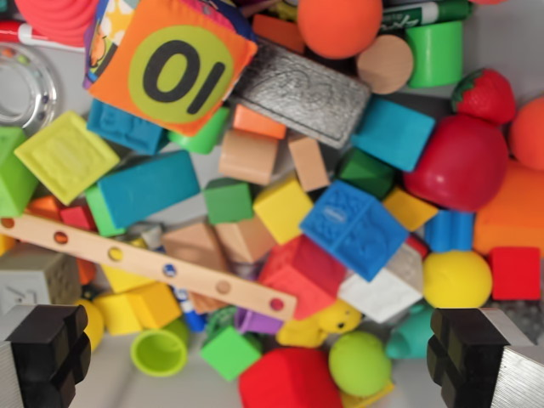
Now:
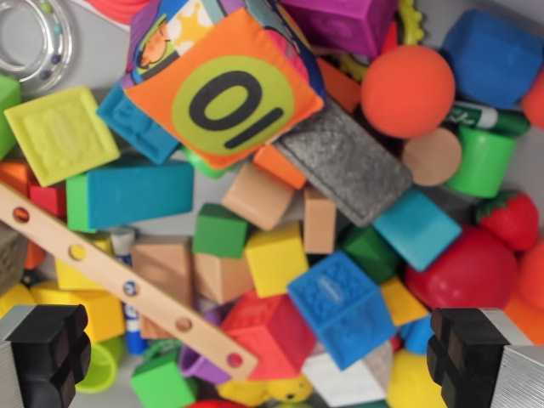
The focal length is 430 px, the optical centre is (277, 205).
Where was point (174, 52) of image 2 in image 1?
[112, 44]
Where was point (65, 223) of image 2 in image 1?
[98, 233]
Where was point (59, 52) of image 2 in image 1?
[45, 92]
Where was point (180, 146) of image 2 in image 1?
[165, 134]
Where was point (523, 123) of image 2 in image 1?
[464, 5]
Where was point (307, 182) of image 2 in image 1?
[287, 129]
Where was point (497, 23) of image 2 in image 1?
out of view
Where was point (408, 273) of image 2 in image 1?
[405, 179]
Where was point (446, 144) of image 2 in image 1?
[394, 48]
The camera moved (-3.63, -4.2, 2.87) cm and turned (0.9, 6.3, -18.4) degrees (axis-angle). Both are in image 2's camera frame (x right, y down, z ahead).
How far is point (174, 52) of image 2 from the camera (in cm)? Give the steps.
Same point in image 1: (112, 44)
Lens distortion: small
Without the rotation = (112, 44) rotated by (-0.9, -6.3, 18.4) degrees = (119, -8)
Parallax in y = -8 - 52 = -60 px
Pixels from centre = -8 - 205 = -213 px
Depth = (focal length * move down - pixels from centre * move ahead) / parallax = (430 * (-4.2) - (-213) * 2.87) / (-60) = (-1806 - (-611.31)) / (-60) = -1194.69 / (-60) = 19.9 cm
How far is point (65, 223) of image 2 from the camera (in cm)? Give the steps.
Same point in image 1: (98, 233)
Lens distortion: small
Without the rotation = (98, 233) rotated by (-0.9, -6.3, 18.4) degrees = (40, 172)
Parallax in y = 172 - 223 = -51 px
Pixels from centre = 172 - 205 = -33 px
Depth = (focal length * move down - pixels from centre * move ahead) / parallax = (430 * (-4.2) - (-33) * 2.87) / (-51) = (-1806 - (-94.71)) / (-51) = -1711.29 / (-51) = 33.6 cm
